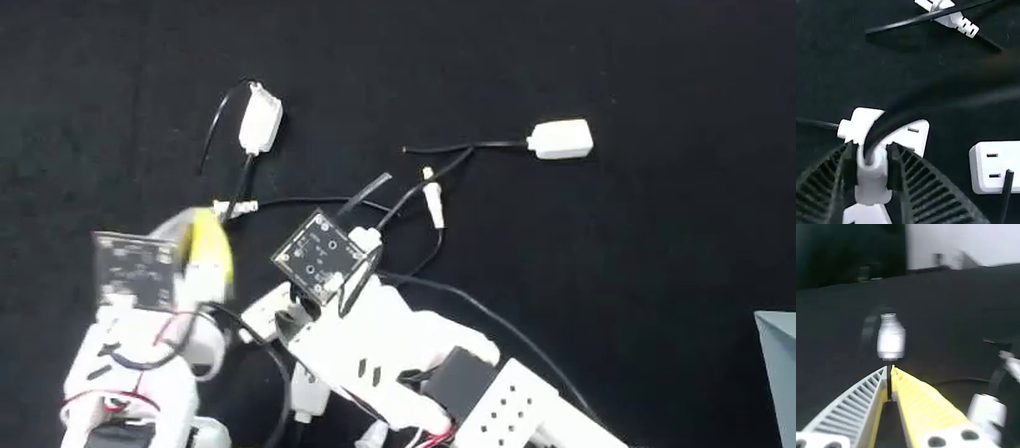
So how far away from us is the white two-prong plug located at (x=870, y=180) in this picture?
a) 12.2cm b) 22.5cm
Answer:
a
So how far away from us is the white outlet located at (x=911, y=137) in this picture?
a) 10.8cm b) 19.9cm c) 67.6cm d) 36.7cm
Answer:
b
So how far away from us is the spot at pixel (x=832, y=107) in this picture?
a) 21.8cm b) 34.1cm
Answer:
a
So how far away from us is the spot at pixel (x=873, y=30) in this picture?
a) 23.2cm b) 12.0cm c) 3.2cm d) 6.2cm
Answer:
a
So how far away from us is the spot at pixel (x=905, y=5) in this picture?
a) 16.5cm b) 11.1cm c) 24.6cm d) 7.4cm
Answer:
c
